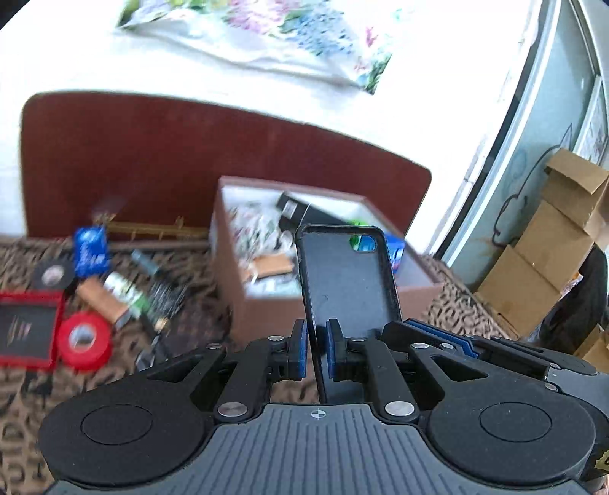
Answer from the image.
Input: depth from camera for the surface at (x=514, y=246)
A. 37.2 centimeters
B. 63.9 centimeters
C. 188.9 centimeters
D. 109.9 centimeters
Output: D. 109.9 centimeters
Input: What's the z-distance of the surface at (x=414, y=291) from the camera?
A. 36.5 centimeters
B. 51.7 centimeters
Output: A. 36.5 centimeters
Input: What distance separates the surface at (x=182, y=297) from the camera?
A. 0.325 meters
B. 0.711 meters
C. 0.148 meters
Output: A. 0.325 meters
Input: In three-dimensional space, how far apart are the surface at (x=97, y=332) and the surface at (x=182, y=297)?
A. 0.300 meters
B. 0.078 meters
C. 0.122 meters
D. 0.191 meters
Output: C. 0.122 meters
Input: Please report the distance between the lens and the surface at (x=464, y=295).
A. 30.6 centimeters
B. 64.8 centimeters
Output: B. 64.8 centimeters
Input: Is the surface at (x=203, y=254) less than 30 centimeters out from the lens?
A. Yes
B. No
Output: B. No
